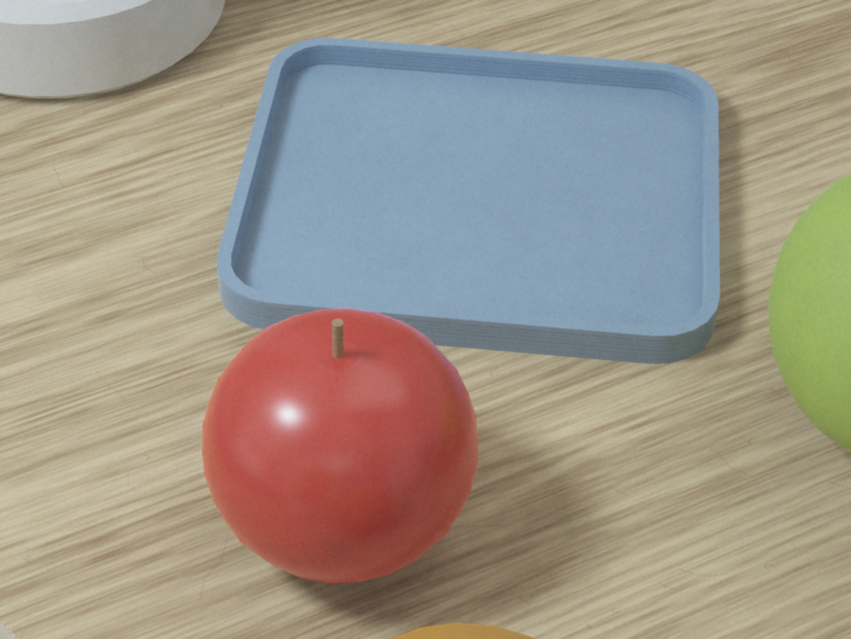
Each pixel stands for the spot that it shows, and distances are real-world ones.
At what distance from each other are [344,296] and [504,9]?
0.494 ft

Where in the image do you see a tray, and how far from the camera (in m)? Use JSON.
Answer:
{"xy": [482, 199], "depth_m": 0.551}

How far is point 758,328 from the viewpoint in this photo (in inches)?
20.41

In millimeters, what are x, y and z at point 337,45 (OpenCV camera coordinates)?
(-28, -86, 591)

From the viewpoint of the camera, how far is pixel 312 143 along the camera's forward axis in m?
0.568

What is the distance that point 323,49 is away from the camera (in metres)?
0.592

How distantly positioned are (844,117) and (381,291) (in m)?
0.166

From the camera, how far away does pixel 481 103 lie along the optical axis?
1.915ft

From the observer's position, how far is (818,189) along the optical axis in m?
0.561

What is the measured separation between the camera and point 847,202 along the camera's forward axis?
0.453m

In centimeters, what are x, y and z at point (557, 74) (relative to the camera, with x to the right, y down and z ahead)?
(4.1, -7.7, 59.0)

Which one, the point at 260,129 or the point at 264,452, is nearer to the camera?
the point at 264,452

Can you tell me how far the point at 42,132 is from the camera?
575 mm

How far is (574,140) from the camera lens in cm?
57.1

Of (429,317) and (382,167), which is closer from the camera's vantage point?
(429,317)

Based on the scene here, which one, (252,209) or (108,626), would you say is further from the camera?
(252,209)

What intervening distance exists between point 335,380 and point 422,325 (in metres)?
0.091

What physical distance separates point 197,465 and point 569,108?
17.8 centimetres
